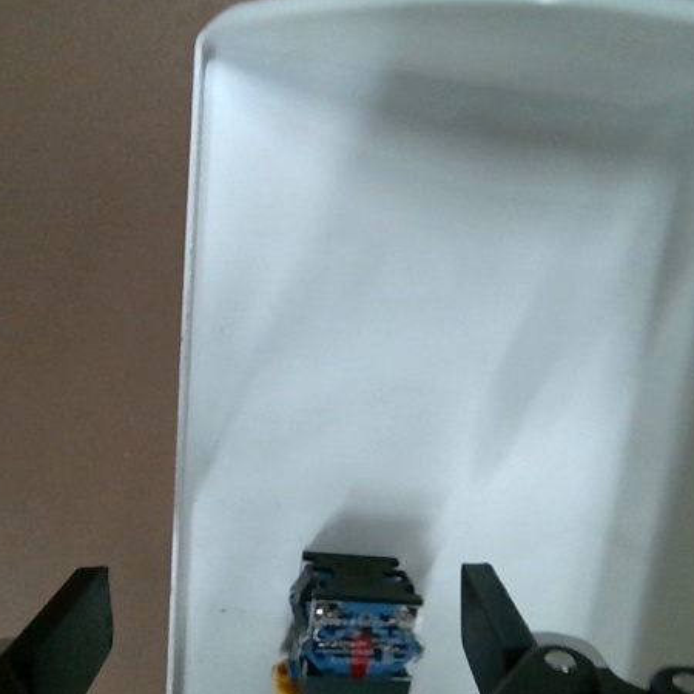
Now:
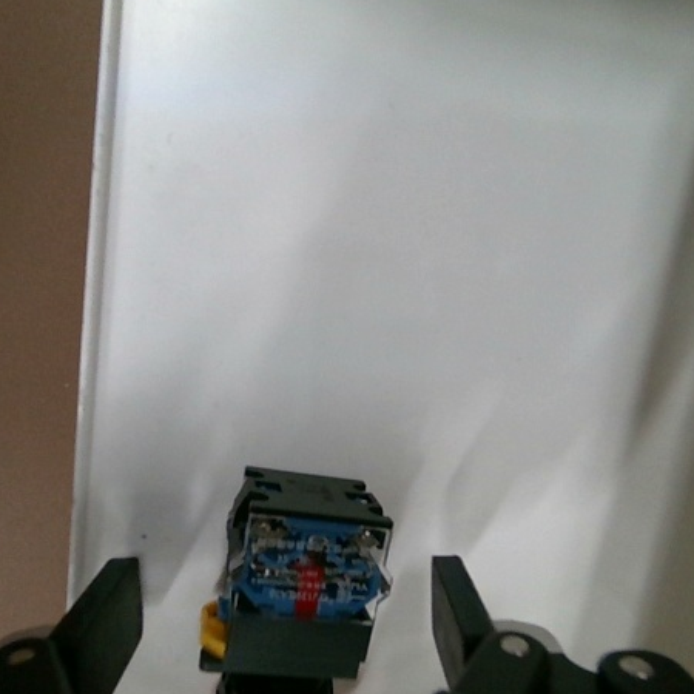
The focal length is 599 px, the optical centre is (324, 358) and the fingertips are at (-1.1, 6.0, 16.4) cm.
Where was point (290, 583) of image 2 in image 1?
[345, 651]
